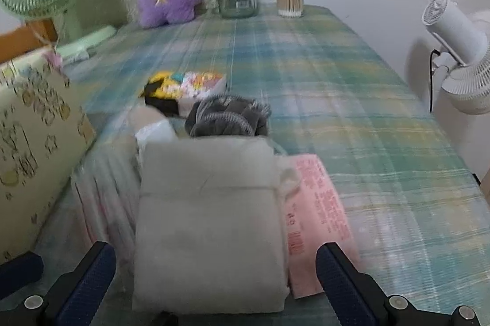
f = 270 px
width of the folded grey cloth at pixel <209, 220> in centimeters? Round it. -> ~7 cm.
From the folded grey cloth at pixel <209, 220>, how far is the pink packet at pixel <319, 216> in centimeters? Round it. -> ~7 cm.
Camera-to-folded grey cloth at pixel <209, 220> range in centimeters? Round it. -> ~12 cm.
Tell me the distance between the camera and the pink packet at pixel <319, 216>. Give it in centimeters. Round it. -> ~14 cm.
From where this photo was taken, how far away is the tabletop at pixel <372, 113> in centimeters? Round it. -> ~22 cm.
